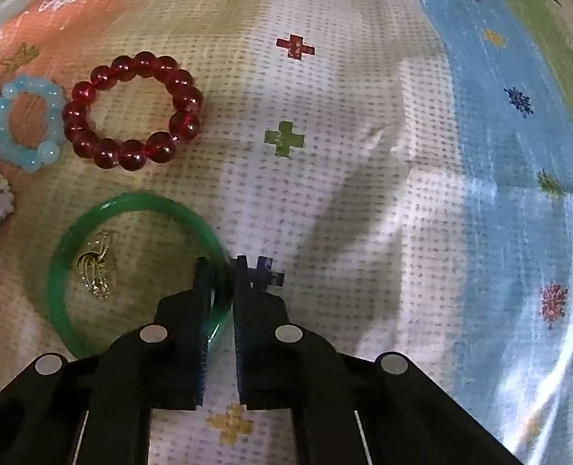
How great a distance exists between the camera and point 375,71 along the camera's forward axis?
15.0cm

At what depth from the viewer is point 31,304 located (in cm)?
10.8

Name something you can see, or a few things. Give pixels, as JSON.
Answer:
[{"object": "green bangle", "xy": [96, 213]}]

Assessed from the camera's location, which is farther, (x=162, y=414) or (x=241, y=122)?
(x=241, y=122)

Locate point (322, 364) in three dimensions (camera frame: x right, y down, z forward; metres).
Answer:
(0.009, 0.030, 0.073)

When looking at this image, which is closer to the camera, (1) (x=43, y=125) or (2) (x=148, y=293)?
(2) (x=148, y=293)

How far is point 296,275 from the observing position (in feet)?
0.392

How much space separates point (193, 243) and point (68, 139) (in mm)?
84

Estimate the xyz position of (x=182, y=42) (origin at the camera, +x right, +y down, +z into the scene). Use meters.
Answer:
(-0.053, -0.101, 0.153)

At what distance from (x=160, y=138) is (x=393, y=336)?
0.119 m

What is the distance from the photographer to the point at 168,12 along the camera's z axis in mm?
165

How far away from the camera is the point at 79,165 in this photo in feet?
0.425

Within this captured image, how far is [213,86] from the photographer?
14.3 centimetres

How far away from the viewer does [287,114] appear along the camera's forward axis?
5.48 inches

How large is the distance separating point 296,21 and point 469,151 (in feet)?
0.377

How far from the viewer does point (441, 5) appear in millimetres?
181

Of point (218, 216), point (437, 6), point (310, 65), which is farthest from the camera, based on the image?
point (437, 6)

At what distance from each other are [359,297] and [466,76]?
0.136m
